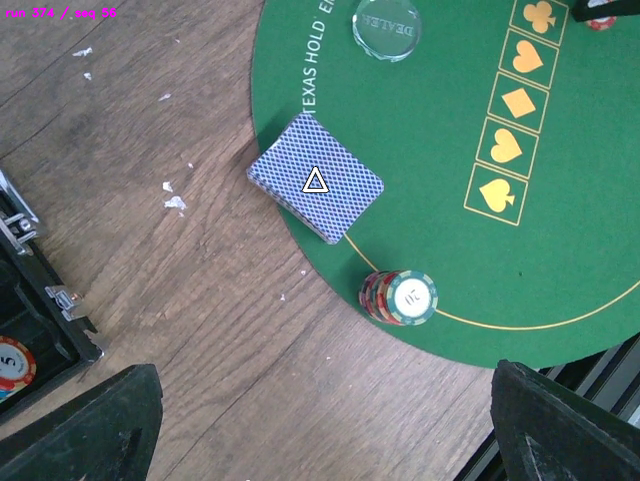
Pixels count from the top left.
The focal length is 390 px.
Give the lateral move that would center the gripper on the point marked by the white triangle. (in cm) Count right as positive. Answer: -0.7
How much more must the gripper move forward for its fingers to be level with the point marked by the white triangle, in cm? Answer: 22.1
